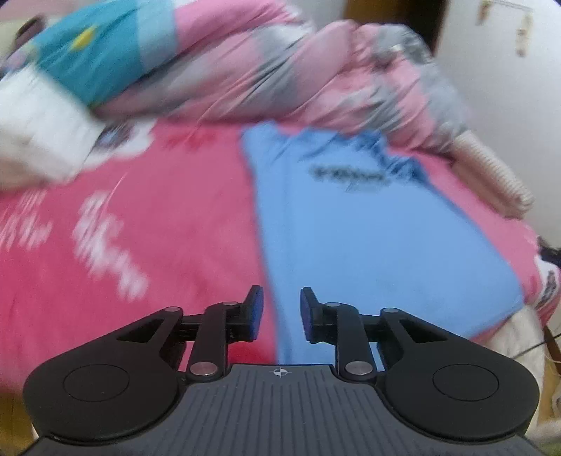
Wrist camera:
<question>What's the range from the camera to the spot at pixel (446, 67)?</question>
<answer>about 141.0 centimeters</answer>
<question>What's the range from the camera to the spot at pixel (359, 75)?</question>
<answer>about 68.8 centimeters</answer>
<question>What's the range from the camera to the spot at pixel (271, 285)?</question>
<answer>about 26.9 centimeters</answer>
